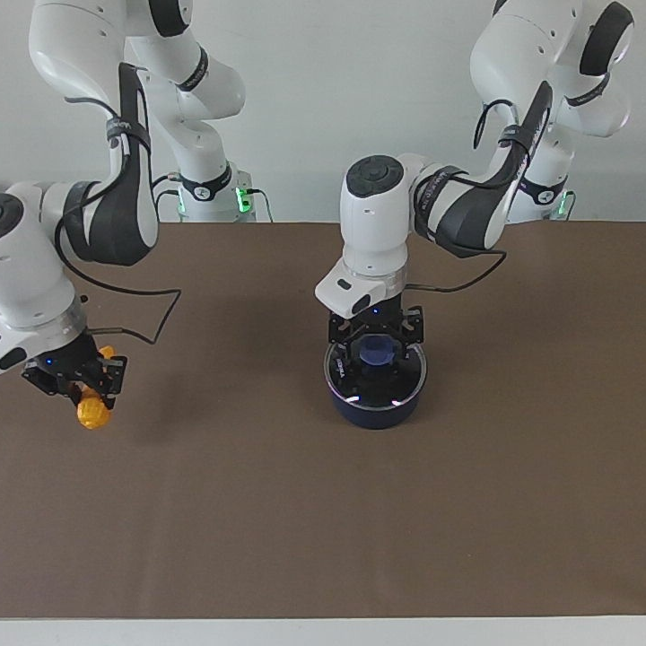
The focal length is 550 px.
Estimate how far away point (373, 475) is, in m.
0.899
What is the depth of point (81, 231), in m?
0.635
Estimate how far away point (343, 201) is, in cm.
66.6
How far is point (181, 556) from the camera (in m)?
0.821
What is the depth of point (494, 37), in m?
0.727
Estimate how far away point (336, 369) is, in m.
0.909
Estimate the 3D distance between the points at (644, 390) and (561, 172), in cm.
54.5
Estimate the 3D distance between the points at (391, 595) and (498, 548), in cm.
17.6
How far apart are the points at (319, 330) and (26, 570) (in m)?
0.598
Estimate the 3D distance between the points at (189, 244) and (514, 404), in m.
0.754
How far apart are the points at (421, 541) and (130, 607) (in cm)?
42.8
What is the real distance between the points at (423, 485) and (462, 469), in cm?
7.1
